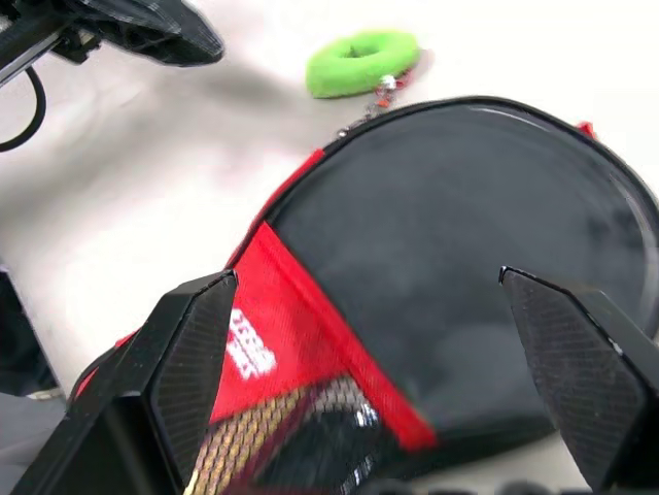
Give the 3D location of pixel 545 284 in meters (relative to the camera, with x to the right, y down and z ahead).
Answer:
(0.047, 0.008, 0.086)

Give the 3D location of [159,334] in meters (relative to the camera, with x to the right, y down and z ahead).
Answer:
(-0.028, 0.015, 0.068)

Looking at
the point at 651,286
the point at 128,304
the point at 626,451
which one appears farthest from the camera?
the point at 128,304

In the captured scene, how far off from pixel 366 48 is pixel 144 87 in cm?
18.5

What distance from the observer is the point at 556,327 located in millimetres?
81

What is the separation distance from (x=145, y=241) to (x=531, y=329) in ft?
0.745

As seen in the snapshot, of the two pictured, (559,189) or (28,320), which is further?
(28,320)

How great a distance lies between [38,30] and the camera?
0.592 ft

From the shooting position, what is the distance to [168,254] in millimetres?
245

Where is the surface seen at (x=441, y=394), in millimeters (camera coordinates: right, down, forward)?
(47, 59, 162)

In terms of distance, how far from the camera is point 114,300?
0.775ft

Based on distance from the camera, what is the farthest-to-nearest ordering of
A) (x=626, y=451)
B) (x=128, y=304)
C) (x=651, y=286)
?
(x=128, y=304) > (x=651, y=286) > (x=626, y=451)

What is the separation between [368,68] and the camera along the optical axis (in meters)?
0.254

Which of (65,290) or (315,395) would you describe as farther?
(65,290)

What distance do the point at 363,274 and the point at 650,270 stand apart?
0.382 feet

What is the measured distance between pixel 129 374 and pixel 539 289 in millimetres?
81

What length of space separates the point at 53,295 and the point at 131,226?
0.201 feet

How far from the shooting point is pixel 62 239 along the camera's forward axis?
0.265 m

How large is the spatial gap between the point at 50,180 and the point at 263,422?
24.9cm

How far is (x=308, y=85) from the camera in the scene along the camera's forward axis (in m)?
0.276

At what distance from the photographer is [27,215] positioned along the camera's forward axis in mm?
281

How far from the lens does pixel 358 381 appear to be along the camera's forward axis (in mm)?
167

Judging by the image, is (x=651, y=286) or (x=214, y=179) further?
(x=214, y=179)
